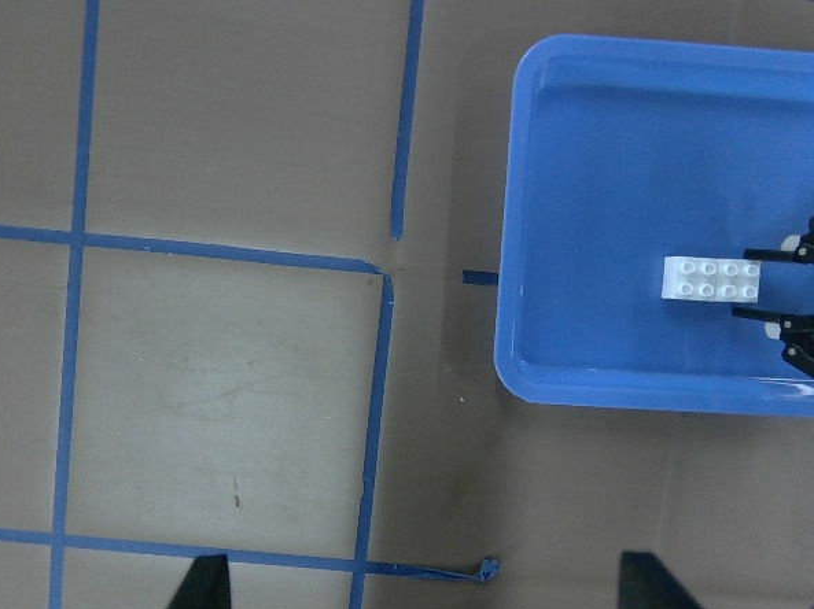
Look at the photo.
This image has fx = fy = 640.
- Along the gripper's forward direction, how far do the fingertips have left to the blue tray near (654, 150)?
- The blue tray near (654, 150): 35.0 cm.
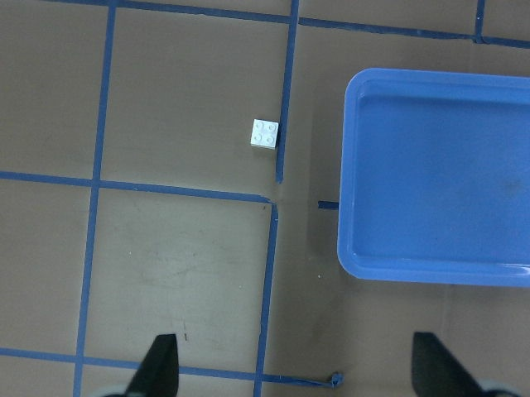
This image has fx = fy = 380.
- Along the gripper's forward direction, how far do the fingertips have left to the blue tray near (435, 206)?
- The blue tray near (435, 206): 35.6 cm.
